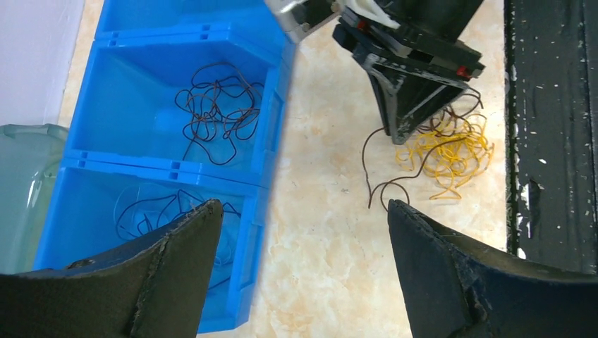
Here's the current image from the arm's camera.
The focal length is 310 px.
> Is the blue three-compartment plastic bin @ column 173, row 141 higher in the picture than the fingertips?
Yes.
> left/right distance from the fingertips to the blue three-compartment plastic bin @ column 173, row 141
19.4 cm to the left or so.
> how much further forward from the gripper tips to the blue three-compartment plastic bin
24.0 cm from the fingertips.
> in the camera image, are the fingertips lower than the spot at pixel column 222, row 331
No.
